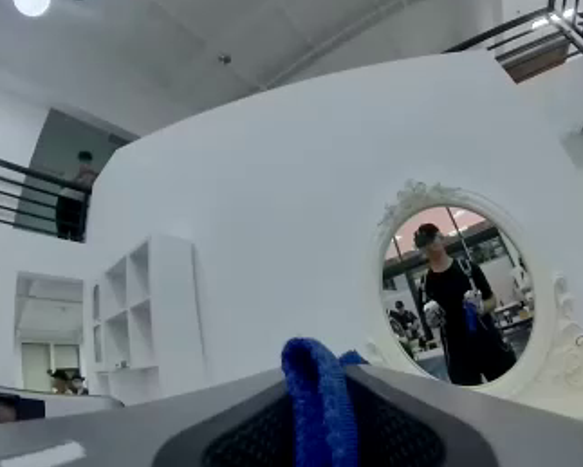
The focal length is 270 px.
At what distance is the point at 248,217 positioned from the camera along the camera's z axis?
1.29 meters

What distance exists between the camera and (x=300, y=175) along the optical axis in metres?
1.15

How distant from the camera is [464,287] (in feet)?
2.43

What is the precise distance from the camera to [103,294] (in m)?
1.65

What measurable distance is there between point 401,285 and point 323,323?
303 millimetres

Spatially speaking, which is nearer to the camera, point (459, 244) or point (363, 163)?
point (459, 244)

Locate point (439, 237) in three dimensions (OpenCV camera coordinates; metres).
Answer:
(0.474, 0.013, 0.797)

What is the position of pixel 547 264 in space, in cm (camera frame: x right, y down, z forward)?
(67.1, 8.6, 53.4)

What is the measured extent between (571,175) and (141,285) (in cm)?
193.1

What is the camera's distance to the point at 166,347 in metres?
1.18

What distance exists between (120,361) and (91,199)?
283.4cm

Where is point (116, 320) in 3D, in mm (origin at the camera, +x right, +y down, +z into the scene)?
(-1070, 519, 1511)

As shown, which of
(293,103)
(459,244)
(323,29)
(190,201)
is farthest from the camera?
(323,29)

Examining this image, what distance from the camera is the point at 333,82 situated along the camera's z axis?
1.17m

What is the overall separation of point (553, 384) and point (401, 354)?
443 millimetres

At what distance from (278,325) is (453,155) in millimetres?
894

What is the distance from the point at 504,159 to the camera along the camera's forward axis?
676 millimetres

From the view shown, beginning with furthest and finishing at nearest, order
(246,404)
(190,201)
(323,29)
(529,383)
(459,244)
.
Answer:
(323,29) → (190,201) → (459,244) → (529,383) → (246,404)

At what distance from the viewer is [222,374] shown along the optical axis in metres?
1.19

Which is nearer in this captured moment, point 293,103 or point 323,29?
point 293,103

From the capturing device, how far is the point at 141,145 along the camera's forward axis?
2.49 m

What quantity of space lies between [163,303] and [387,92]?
1.38m

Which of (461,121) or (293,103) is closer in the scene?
(461,121)
